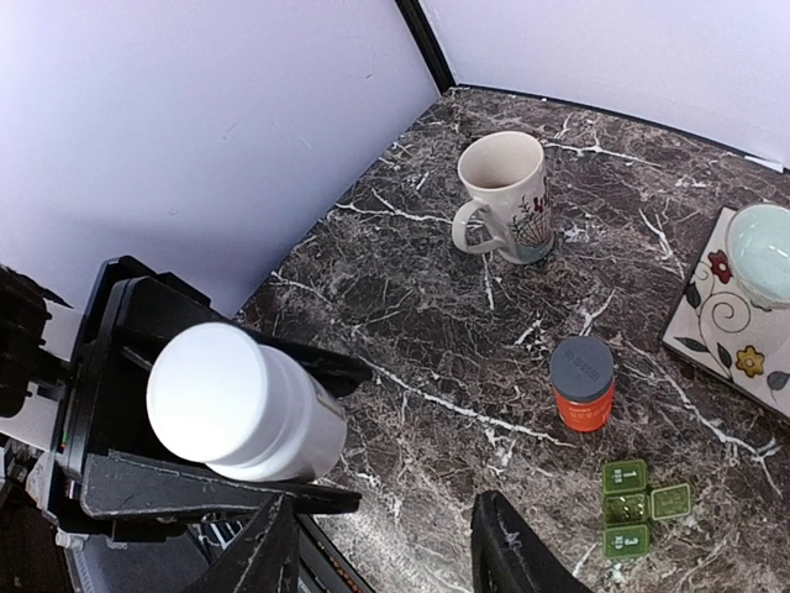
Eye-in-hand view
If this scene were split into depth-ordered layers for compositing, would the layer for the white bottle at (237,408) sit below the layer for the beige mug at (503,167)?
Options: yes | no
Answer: no
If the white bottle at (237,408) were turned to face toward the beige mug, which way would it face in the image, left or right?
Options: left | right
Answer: right
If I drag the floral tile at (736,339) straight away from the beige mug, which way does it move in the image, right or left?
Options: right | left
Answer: right
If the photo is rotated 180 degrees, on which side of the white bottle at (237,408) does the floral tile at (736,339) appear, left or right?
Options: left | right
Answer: left
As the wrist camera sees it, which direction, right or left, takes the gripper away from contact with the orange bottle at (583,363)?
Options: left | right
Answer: left
